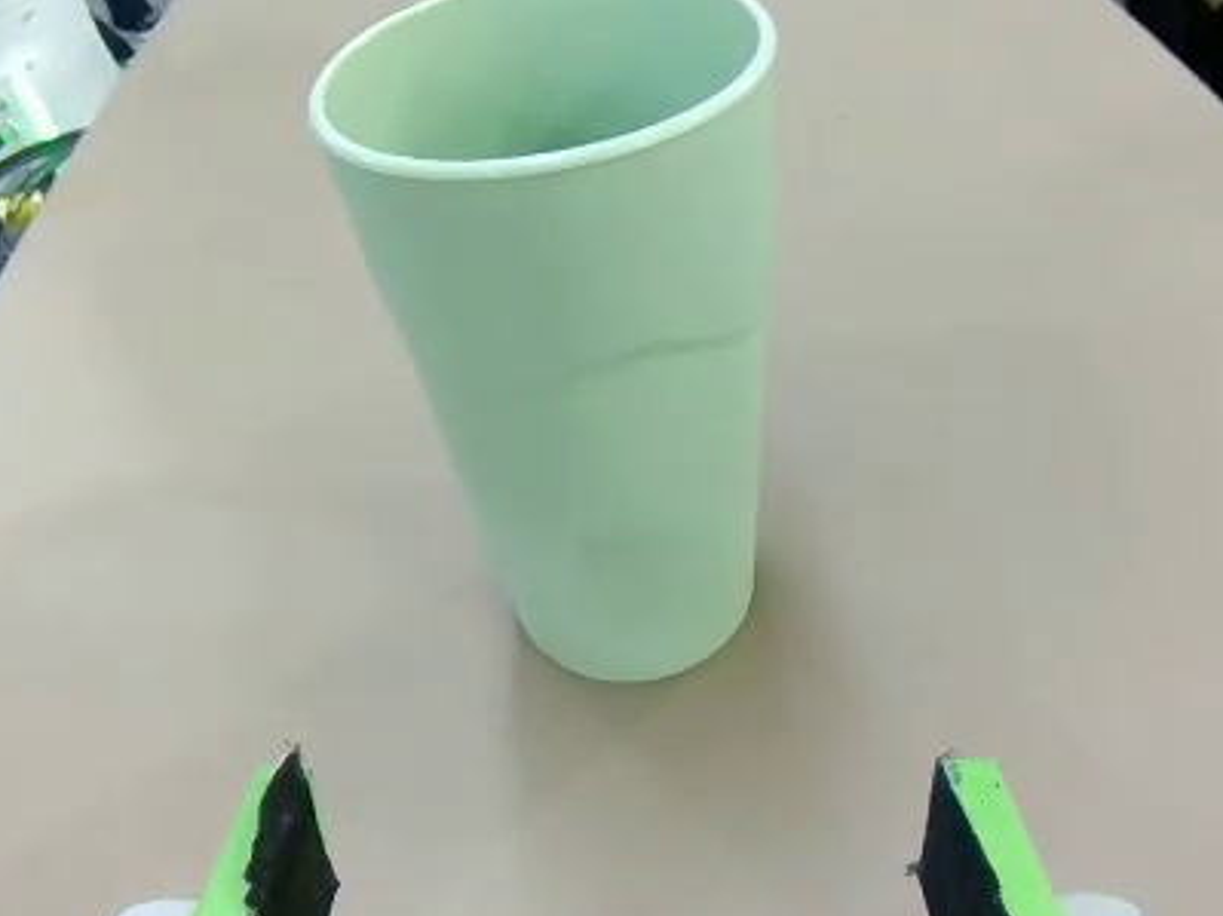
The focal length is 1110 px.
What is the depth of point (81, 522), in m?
0.351
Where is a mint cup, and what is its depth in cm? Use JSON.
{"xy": [498, 200], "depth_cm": 17.3}
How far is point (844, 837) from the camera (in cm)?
24.6
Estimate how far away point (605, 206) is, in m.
0.176
